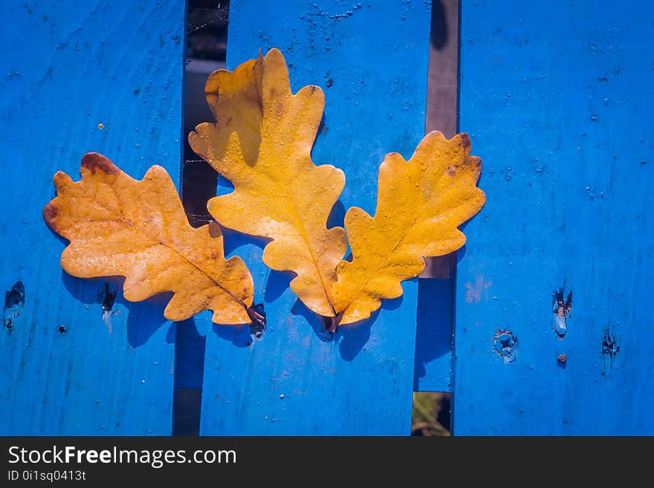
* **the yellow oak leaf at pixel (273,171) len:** 0.10 m
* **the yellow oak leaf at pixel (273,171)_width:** 0.05 m
